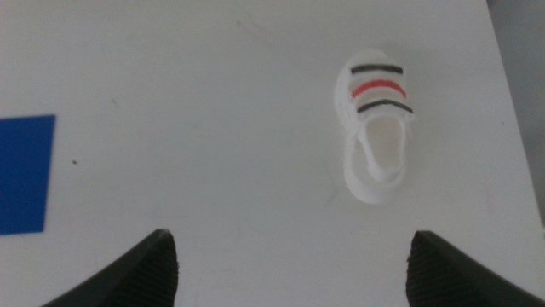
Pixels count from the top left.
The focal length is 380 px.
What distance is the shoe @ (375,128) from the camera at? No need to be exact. 27 centimetres
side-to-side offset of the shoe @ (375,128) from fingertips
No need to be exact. 7 centimetres right
